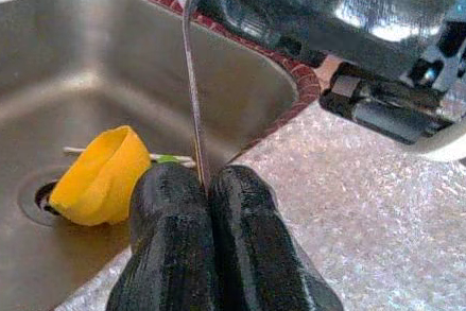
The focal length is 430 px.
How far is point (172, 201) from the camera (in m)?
0.084
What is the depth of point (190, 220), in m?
0.074
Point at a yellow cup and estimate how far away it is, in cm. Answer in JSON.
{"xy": [91, 195], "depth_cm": 39.5}
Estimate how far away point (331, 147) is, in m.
0.299
